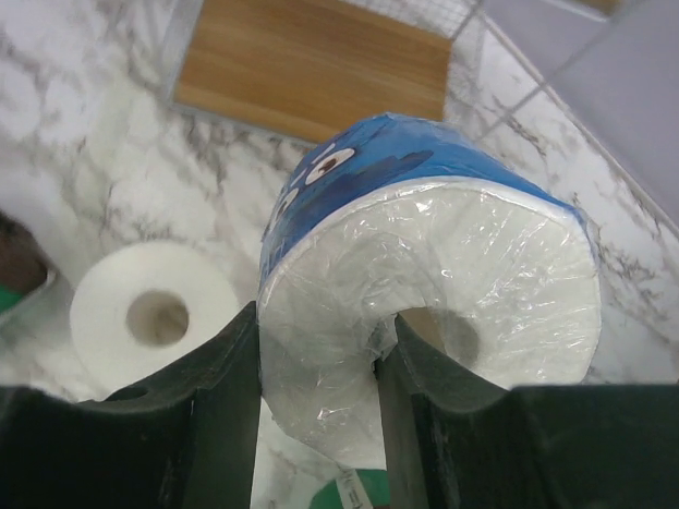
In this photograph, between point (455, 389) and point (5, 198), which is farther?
point (5, 198)

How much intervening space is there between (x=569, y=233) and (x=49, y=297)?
1.353 ft

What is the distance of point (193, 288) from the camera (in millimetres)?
295

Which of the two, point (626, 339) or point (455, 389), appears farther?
point (626, 339)

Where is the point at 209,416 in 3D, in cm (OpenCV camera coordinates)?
(-2.2, 2.8, 7.3)

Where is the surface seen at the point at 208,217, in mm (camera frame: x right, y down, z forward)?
(-130, -37, 423)

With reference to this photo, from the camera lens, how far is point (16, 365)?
0.357 meters

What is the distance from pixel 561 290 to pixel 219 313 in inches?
9.00

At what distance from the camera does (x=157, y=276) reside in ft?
0.957

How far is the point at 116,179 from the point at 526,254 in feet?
1.320

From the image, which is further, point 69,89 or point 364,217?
point 69,89

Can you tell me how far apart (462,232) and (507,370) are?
0.169 feet

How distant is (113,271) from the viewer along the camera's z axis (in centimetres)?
28.6

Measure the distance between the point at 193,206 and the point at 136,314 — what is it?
0.531 feet

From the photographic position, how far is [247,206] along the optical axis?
1.429 ft

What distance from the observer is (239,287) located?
41.6cm

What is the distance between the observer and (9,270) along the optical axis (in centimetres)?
29.7

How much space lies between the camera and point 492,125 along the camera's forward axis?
0.535 m

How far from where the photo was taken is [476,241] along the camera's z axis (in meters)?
0.116

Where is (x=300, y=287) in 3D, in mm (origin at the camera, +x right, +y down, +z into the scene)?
(-11, 9, 116)

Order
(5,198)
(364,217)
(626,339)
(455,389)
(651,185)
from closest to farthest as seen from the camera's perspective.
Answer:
(455,389) → (364,217) → (5,198) → (626,339) → (651,185)

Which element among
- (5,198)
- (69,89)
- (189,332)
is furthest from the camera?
(69,89)

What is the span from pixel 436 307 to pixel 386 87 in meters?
0.427
